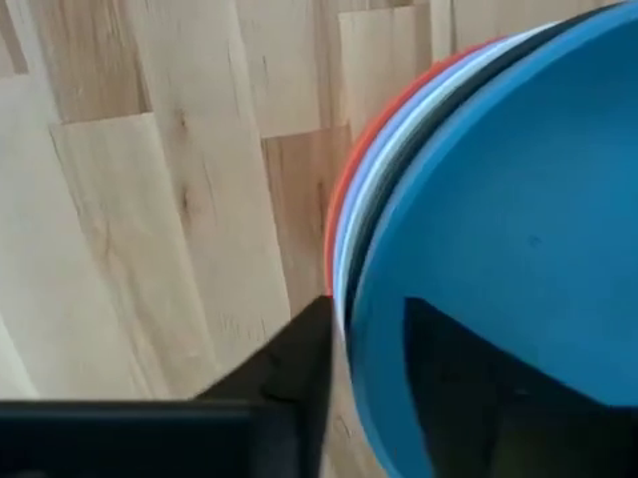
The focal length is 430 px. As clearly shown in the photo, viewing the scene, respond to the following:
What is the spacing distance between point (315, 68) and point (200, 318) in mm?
138

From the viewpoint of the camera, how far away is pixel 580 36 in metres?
0.086

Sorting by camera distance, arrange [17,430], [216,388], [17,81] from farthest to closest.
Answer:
[17,81]
[216,388]
[17,430]

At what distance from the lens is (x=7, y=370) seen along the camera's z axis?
21.9cm

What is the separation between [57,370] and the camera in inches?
8.79

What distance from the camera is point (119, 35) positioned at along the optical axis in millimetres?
184

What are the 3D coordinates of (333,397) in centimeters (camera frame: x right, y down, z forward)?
(0.9, 9.5, 25.7)

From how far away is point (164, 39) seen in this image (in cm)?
18.8

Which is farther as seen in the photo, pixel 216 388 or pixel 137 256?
pixel 137 256

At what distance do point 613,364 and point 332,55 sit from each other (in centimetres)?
17.1

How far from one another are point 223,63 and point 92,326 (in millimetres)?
144

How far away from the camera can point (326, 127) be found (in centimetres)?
21.0

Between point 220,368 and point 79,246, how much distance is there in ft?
0.311

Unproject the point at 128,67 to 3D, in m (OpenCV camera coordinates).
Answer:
(-0.082, -0.074, 0.189)

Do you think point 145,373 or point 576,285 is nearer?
point 576,285

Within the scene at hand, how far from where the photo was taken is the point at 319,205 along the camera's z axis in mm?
221

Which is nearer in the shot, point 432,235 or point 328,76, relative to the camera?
point 432,235

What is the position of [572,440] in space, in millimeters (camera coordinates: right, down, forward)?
(24, 19, 40)

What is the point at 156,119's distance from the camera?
0.645 ft

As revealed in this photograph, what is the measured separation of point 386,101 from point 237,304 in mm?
128

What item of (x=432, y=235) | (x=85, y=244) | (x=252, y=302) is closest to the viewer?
(x=432, y=235)

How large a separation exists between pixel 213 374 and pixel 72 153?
0.432ft

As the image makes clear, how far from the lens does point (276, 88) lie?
0.201m
